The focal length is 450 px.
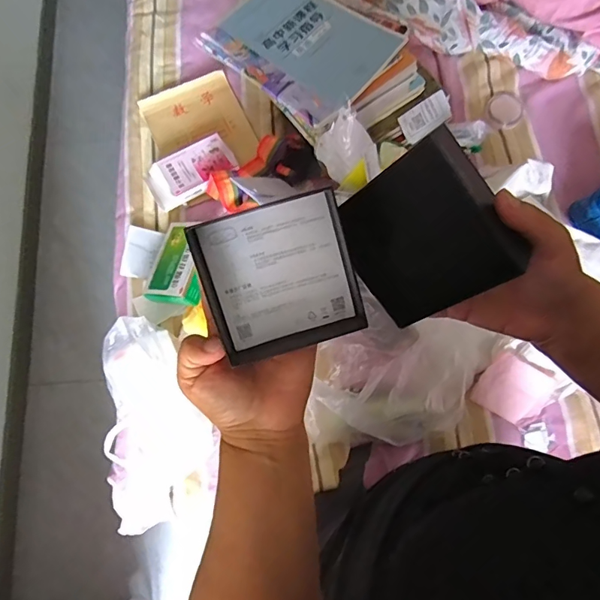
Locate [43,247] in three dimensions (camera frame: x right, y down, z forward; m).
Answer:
(-0.857, -0.175, 1.523)

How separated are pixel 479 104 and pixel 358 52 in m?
0.30

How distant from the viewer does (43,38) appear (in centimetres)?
173.6

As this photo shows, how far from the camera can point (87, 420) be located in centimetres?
131.6

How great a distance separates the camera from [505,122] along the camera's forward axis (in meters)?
0.89

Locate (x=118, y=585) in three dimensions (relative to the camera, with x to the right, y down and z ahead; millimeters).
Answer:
(-497, 782, 1225)

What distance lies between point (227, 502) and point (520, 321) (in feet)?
0.81

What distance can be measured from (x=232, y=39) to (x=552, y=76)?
63.3 centimetres

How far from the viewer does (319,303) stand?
1.060 feet

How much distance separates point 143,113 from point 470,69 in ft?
2.23

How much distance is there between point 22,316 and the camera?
1406mm

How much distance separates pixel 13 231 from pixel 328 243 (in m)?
1.46

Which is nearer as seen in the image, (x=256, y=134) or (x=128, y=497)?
(x=128, y=497)

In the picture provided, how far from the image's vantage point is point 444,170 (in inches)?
10.44

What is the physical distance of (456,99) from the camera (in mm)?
909

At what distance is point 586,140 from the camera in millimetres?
876

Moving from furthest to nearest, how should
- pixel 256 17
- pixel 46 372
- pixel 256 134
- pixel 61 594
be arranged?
1. pixel 46 372
2. pixel 61 594
3. pixel 256 134
4. pixel 256 17

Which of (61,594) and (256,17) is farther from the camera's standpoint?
(61,594)

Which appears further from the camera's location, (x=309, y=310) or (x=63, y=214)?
(x=63, y=214)

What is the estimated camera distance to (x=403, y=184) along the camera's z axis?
286 millimetres

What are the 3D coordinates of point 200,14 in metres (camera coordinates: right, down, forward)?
(-0.218, -0.624, 1.000)

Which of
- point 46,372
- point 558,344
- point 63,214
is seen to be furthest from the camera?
point 63,214

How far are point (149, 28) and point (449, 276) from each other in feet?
3.34
